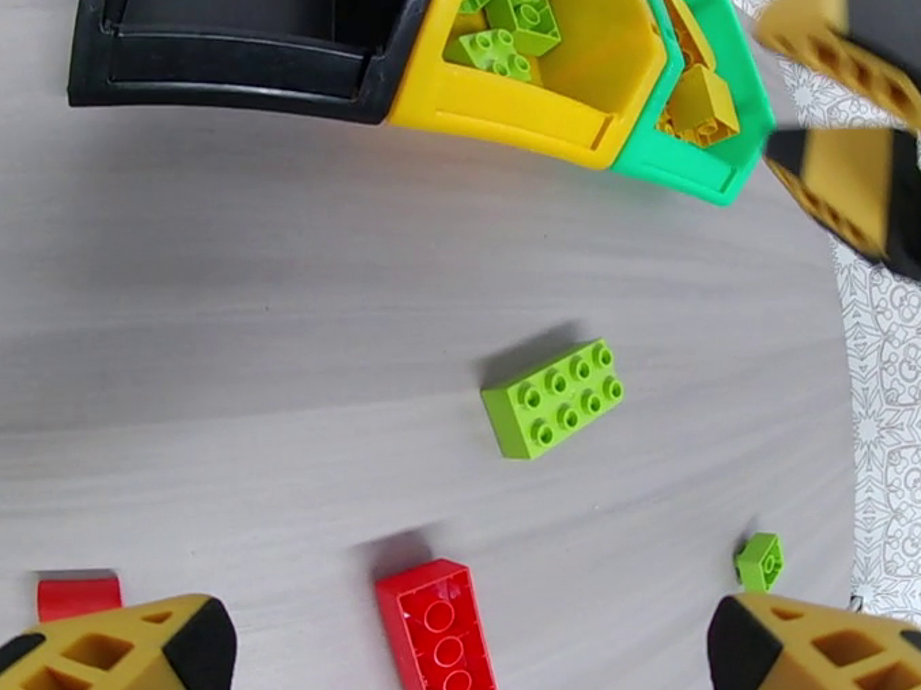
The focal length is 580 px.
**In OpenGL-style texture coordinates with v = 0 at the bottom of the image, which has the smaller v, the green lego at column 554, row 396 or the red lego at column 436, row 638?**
The red lego.

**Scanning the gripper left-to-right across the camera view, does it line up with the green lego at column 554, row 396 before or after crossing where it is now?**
After.

